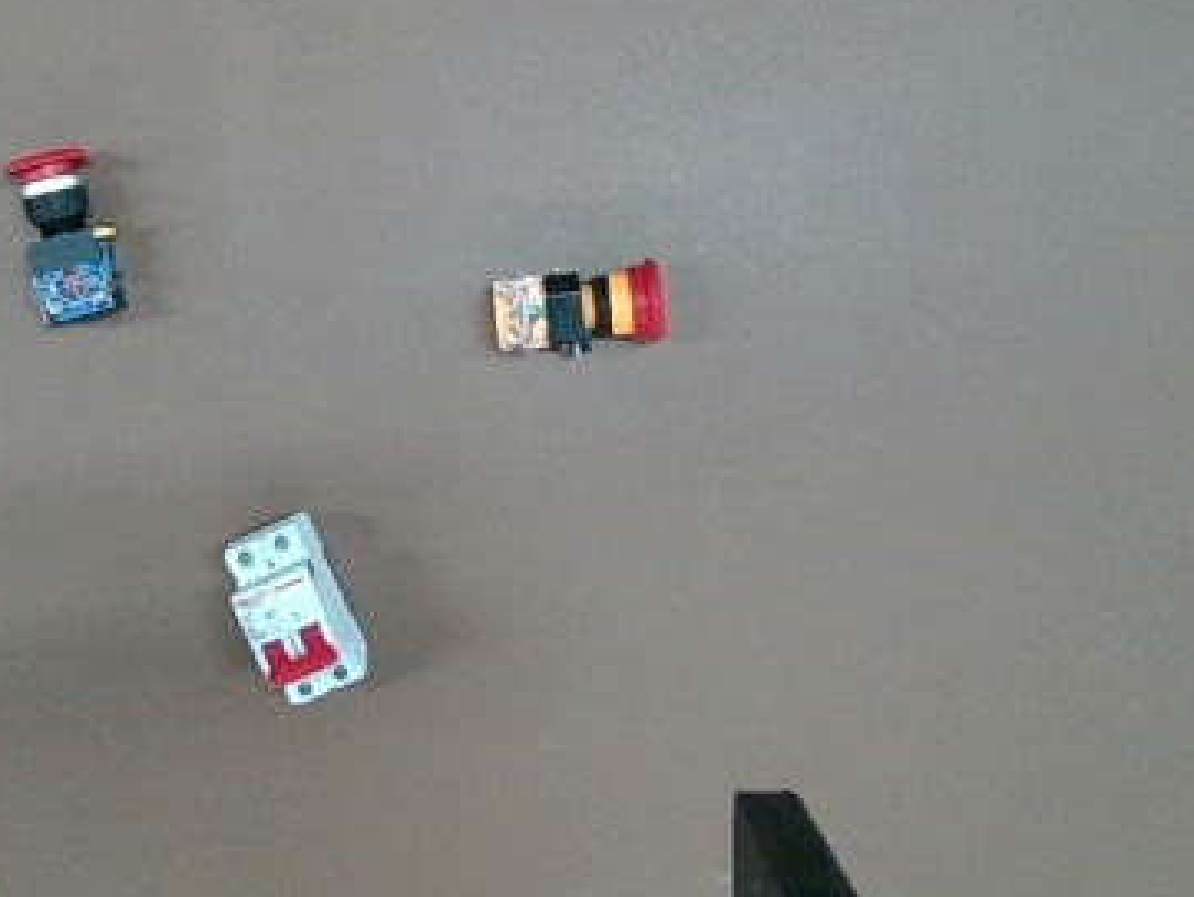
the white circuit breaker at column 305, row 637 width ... 4.6 cm
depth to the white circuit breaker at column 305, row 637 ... 54.8 cm
